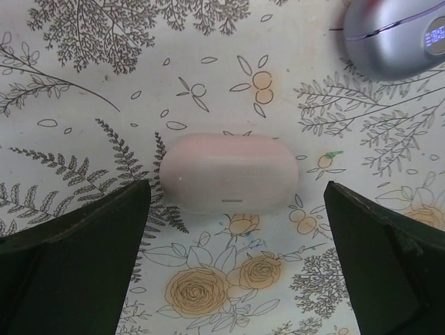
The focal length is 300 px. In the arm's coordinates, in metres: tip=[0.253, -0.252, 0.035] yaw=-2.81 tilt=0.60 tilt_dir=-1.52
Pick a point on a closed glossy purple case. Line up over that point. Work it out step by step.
Closed glossy purple case: pixel (416, 18)
Spot straight below the gripper: (237, 189)
Offset right in the image ≈ 0.071 m
Offset up in the image ≈ 0.078 m
Image right, in the arm's axes = (cos(yaw), sin(yaw)) = (cos(-2.81), sin(-2.81)) = (-0.946, -0.326)
Image up, in the arm's axes = (-sin(yaw), cos(yaw)) = (0.326, -0.946)
Move = offset right × image right + offset up × image up = 0.071 × (-0.946, -0.326) + 0.078 × (0.326, -0.946) = (-0.042, -0.097) m
Target = tip + move = (0.253, -0.252) + (-0.042, -0.097) = (0.211, -0.349) m
Distance to move = √((-0.042)² + (-0.097)²) = 0.106 m
Lined up to begin with (within 0.02 m)? 0.106 ≥ 0.02, so no
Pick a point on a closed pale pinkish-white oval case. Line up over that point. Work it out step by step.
Closed pale pinkish-white oval case: pixel (230, 171)
Spot straight below the gripper: (237, 189)
Offset right in the image ≈ -0.005 m
Offset up in the image ≈ 0.011 m
Image right, in the arm's axes = (cos(yaw), sin(yaw)) = (cos(-2.81), sin(-2.81)) = (-0.946, -0.326)
Image up, in the arm's axes = (-sin(yaw), cos(yaw)) = (0.326, -0.946)
Move = offset right × image right + offset up × image up = -0.005 × (-0.946, -0.326) + 0.011 × (0.326, -0.946) = (0.008, -0.009) m
Target = tip + move = (0.253, -0.252) + (0.008, -0.009) = (0.261, -0.261) m
Distance to move = √(0.008² + (-0.009)²) = 0.012 m
Lined up to begin with (within 0.02 m)? 0.012 < 0.02, so yes
